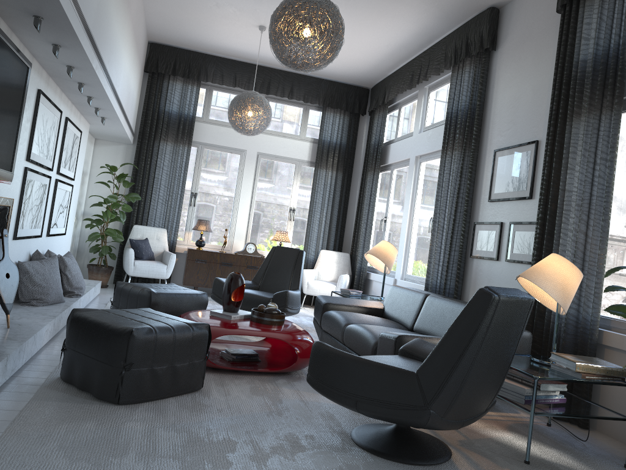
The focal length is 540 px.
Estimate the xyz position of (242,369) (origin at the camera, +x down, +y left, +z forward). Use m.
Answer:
(0.99, 0.44, 3.41)

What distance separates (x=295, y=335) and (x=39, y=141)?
94.5 inches

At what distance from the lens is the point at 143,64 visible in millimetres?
7162

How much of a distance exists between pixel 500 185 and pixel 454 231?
0.67 m

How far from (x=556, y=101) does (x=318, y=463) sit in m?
3.06

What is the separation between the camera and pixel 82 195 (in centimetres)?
700

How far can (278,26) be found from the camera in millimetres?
3437

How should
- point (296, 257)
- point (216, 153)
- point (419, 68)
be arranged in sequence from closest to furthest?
point (296, 257) < point (419, 68) < point (216, 153)

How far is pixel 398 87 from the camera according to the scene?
685 cm

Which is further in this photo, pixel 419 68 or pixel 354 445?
pixel 419 68

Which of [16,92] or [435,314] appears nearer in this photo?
[16,92]

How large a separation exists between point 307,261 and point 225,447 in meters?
5.57

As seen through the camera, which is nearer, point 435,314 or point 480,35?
point 435,314

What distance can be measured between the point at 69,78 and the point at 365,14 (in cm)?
300

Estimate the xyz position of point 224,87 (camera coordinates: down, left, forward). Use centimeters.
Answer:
(-178, 126, 771)

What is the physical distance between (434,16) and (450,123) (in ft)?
3.54

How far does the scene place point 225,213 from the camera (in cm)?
769

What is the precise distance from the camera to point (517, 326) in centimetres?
230

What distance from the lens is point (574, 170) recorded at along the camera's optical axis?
3.70 metres

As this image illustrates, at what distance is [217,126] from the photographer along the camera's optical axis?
25.1 feet

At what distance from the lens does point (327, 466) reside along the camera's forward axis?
2.20m

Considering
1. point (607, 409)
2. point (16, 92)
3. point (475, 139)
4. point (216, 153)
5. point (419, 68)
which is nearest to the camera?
point (607, 409)

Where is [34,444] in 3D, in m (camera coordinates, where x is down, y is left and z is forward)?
(0.87, 1.05, 2.05)
